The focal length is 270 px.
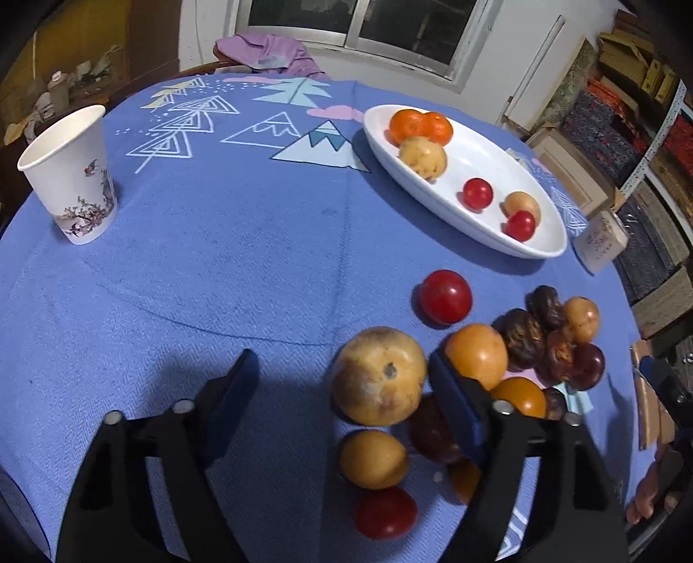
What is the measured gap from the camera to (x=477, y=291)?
177mm

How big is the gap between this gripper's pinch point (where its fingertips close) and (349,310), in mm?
26

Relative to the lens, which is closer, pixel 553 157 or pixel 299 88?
pixel 299 88

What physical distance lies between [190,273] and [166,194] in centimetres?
8.3

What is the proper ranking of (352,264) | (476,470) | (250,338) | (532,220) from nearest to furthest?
(476,470) < (250,338) < (352,264) < (532,220)

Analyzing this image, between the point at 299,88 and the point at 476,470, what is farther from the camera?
the point at 299,88

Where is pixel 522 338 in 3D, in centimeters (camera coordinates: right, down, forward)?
(11.3, 3.3, 13.6)

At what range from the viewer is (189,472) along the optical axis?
1.75 inches

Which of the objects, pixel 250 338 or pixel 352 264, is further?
pixel 352 264

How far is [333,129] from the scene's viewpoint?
26.0cm

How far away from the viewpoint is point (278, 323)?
0.434 ft

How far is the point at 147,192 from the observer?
0.16 m

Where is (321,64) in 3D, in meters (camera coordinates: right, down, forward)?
(-0.096, -1.004, 0.898)

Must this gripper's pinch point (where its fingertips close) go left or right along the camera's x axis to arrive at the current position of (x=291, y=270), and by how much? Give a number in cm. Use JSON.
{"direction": "left", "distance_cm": 2.9}

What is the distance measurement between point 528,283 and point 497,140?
0.38m

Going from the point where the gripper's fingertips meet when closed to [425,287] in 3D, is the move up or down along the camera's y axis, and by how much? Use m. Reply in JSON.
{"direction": "up", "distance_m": 0.033}

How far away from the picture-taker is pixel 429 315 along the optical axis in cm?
14.4

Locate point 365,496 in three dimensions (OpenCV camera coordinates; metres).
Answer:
(0.010, 0.094, 0.091)

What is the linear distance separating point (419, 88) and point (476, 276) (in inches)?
50.30

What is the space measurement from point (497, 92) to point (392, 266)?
1.48 m

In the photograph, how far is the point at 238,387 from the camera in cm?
8.7

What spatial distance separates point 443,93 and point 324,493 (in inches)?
58.35

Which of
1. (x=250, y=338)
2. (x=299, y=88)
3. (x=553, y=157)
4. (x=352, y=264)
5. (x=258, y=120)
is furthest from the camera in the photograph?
(x=553, y=157)

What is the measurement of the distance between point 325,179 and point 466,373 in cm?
17.4

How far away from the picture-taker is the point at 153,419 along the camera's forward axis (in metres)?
0.06

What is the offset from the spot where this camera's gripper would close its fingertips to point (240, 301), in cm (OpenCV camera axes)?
(-5.4, -2.6, 0.4)

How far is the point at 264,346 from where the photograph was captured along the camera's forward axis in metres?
0.12
